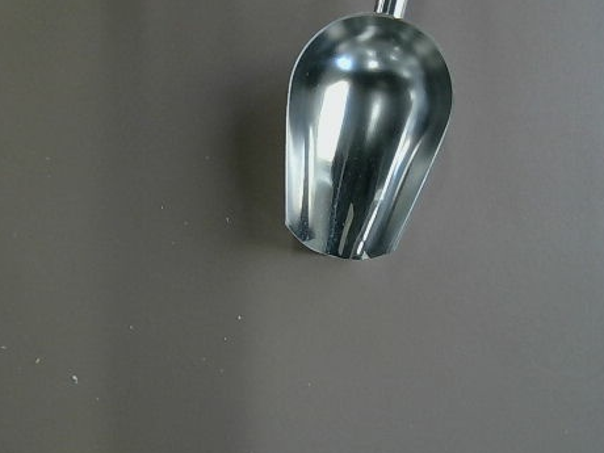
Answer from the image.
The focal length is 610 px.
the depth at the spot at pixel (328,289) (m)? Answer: 0.390 m
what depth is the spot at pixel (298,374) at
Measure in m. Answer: 0.390 m
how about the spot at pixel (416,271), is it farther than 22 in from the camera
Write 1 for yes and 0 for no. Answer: 0
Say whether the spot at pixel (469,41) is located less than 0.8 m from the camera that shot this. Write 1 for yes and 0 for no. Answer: 1
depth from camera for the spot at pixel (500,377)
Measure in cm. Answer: 38.0 cm
